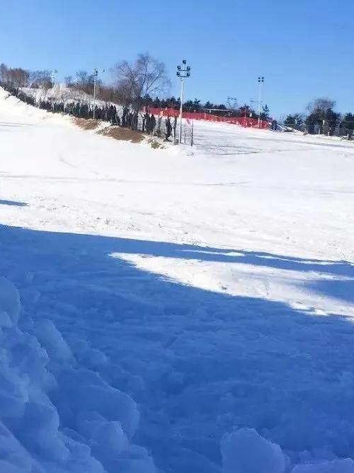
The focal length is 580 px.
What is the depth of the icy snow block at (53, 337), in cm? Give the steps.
Edge pixels: (38, 320), (67, 360)
True size ~ 34.6 cm
Apparent size = sqrt((67 - 38)**2 + (360 - 320)**2) = 49 px
Distance = focal length * true size / apparent size = 580 * 34.6 / 49 = 409.6 cm
